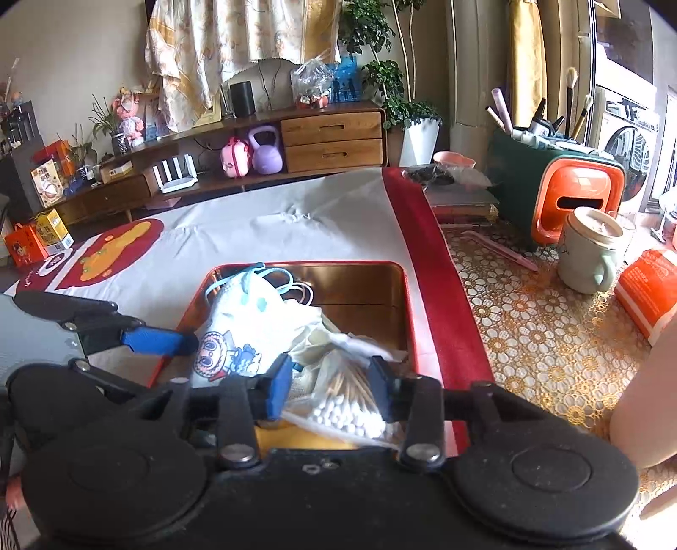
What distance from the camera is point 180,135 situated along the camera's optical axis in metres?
1.501

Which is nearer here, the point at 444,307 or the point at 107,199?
the point at 444,307

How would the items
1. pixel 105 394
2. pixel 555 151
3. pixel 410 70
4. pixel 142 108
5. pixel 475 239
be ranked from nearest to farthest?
pixel 105 394 → pixel 555 151 → pixel 475 239 → pixel 410 70 → pixel 142 108

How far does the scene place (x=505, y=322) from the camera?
28.1 centimetres

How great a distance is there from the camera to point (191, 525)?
1.40 inches

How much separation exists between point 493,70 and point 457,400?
164.0 cm

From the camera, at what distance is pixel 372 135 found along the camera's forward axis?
4.702 ft

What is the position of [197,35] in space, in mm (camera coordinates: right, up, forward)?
(-735, 1375, 1179)

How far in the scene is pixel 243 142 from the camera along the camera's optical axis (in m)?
1.513

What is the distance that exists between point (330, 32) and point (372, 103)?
1.535 feet

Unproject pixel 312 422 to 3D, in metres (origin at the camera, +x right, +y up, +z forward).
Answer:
(-0.011, -0.072, 0.159)

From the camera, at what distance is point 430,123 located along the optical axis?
141.5 centimetres

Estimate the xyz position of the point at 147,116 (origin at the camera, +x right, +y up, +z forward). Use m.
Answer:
(-1.169, 1.089, 1.521)

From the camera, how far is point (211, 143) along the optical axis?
1691 millimetres

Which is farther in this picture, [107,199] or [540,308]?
[107,199]

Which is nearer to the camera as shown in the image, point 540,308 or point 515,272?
point 540,308

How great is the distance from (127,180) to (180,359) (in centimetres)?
183.6

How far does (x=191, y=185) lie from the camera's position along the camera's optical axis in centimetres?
165.3

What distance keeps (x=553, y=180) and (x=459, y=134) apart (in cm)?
138.4

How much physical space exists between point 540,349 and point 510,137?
0.271 meters

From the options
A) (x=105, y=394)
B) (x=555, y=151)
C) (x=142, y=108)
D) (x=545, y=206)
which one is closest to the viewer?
(x=105, y=394)

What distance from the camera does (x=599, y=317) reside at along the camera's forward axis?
262 mm

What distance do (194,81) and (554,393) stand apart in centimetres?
195.1
